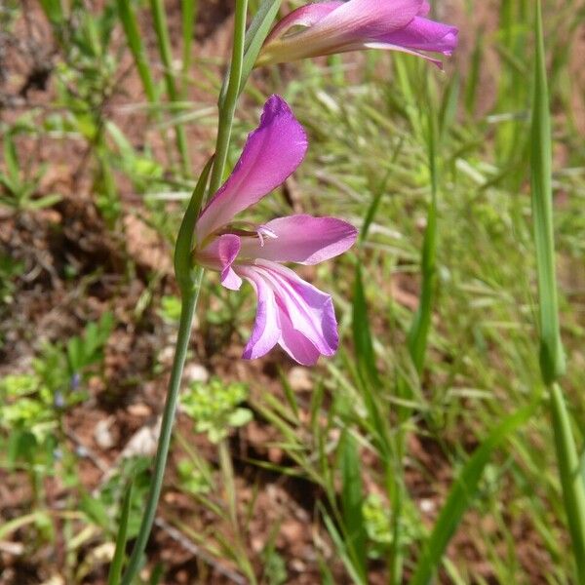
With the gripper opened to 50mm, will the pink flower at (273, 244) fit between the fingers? Yep
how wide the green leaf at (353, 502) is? 6mm
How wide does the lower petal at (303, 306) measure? 8mm
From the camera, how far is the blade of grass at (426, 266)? 323mm
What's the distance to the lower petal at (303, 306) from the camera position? 234mm
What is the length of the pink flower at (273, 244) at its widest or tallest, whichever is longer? 47mm
